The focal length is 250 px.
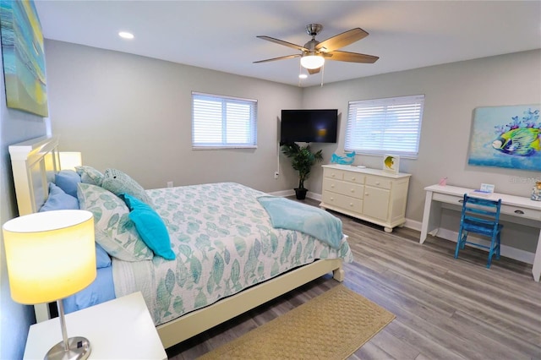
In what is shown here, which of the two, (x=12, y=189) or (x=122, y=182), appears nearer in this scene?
(x=12, y=189)

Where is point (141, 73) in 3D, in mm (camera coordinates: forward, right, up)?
(3568, -1813, 1492)

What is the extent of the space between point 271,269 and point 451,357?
1.33 meters

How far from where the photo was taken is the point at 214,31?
262 centimetres

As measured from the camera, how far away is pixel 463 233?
11.0 feet

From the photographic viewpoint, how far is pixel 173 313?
1.55 metres

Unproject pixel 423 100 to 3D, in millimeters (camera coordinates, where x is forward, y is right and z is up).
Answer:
(3748, 2266, 1180)

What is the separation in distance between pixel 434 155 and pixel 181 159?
3.86 m

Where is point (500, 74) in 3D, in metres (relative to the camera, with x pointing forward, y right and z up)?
(3.08, 2.78, 1.28)

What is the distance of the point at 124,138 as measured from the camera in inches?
140

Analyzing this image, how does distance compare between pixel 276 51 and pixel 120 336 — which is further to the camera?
pixel 276 51

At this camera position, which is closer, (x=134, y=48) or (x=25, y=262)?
(x=25, y=262)

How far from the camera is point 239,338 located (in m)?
1.79

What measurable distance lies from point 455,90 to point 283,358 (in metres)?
3.83

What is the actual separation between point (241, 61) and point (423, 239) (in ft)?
11.6

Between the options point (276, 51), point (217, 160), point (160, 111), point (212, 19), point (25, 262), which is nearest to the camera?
point (25, 262)

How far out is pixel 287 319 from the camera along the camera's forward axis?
1.98m

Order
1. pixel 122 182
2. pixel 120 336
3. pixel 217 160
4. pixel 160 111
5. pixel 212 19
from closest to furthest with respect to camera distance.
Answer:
pixel 120 336 < pixel 122 182 < pixel 212 19 < pixel 160 111 < pixel 217 160

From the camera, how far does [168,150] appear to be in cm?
396

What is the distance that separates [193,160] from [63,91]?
1848 millimetres

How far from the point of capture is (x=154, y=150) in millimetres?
3828

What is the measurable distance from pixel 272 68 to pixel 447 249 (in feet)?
11.6

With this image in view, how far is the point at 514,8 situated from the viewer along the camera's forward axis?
1977 mm
